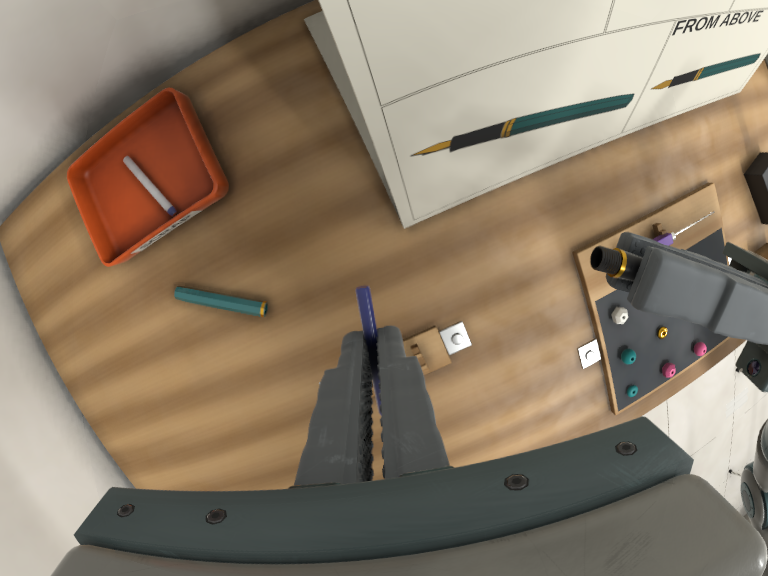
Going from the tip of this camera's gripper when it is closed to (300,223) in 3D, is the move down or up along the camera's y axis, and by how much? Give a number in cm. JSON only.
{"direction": "up", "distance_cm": 8.3}

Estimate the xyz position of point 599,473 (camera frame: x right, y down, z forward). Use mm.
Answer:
(40, 34, 60)

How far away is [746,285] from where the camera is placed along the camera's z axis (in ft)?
0.392

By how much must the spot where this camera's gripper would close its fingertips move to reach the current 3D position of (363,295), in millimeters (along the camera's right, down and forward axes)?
(-5, -29, -17)

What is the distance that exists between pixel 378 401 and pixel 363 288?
61 mm

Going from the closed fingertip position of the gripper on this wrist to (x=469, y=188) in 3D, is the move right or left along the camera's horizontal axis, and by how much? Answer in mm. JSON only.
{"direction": "right", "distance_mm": 68}

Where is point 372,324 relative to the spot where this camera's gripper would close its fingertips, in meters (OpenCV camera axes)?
(-0.001, -0.015, -0.013)

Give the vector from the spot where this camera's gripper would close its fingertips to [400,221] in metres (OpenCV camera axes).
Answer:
(0.018, -0.084, 0.101)

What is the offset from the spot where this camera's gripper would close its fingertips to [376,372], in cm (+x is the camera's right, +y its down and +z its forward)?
(0.1, 1.0, -0.8)

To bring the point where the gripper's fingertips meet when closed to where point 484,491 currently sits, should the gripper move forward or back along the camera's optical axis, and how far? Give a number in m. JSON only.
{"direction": "back", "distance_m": 0.142}

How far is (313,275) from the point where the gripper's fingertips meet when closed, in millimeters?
128

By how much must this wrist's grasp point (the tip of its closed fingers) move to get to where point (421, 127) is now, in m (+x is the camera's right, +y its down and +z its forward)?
(0.025, -0.117, -0.010)

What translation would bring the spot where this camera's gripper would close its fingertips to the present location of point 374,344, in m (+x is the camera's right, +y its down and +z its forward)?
(0.000, -0.005, -0.011)

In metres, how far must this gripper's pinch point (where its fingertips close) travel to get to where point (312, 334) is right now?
0.132

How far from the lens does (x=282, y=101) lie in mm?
282

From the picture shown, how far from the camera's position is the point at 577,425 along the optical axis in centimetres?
35.6

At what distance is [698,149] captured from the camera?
296 mm

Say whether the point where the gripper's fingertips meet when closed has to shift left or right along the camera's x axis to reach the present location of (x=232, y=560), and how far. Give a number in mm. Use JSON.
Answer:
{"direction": "left", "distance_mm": 22}
